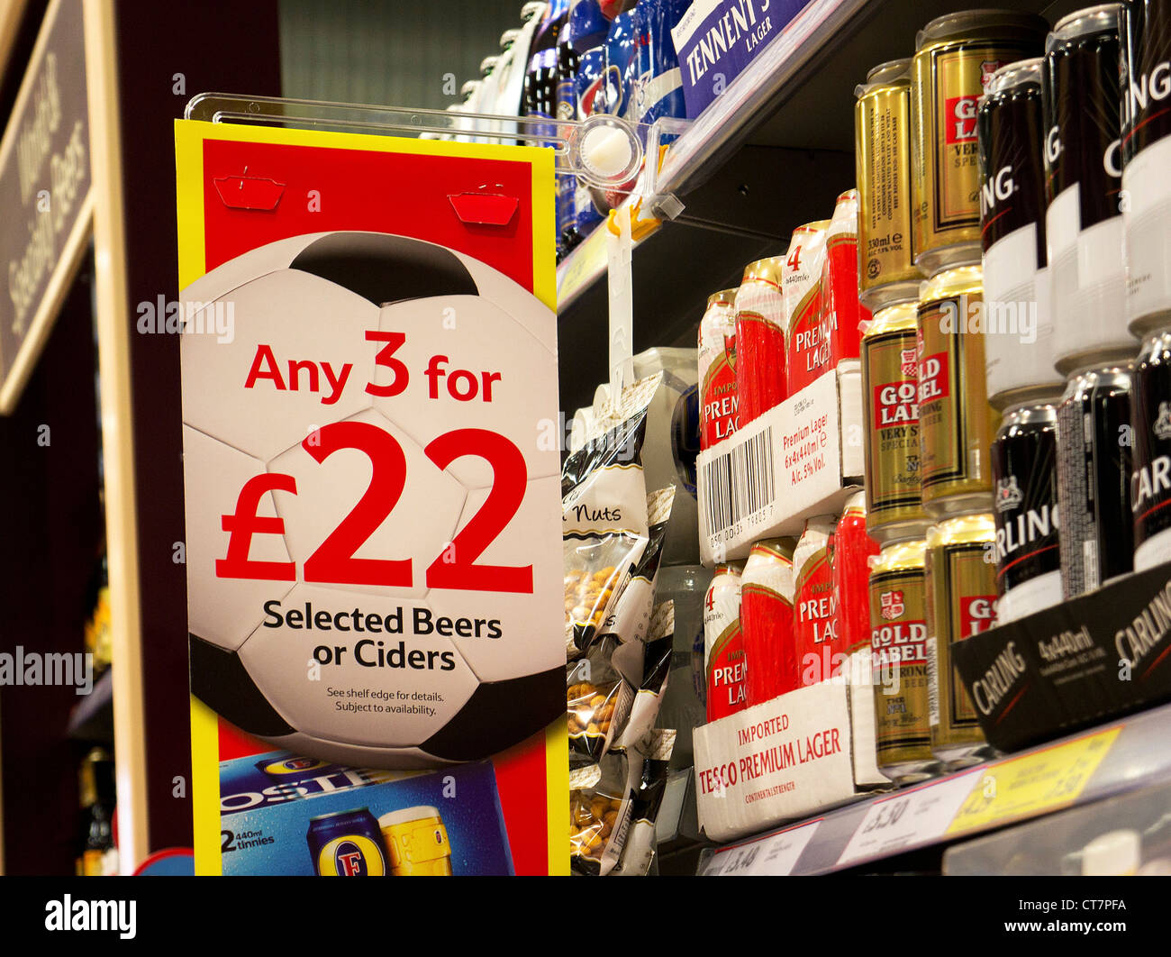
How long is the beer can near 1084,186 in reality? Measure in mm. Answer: 169 mm
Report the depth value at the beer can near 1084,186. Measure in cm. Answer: 115.3 cm
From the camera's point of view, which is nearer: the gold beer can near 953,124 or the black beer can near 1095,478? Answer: the black beer can
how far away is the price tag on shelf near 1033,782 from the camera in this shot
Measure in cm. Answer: 113.7 cm
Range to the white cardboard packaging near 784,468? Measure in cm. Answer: 158.0 cm
